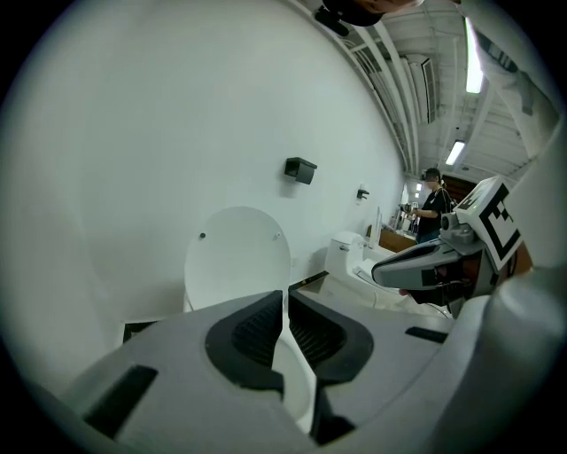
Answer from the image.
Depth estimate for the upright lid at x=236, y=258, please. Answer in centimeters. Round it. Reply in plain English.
The range from the camera to the upright lid at x=236, y=258 is 42 centimeters.

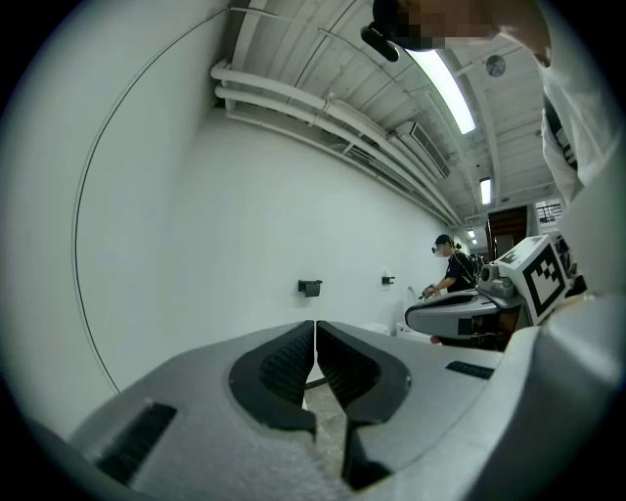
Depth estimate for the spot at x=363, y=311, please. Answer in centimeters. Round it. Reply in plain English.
The range from the camera to the spot at x=363, y=311 is 151 centimeters.

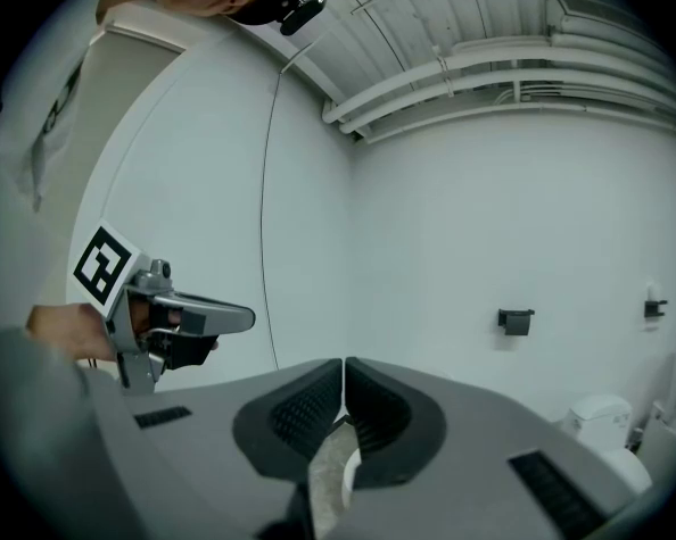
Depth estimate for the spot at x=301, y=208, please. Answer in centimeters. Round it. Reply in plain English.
The range from the camera to the spot at x=301, y=208 is 98 centimeters.

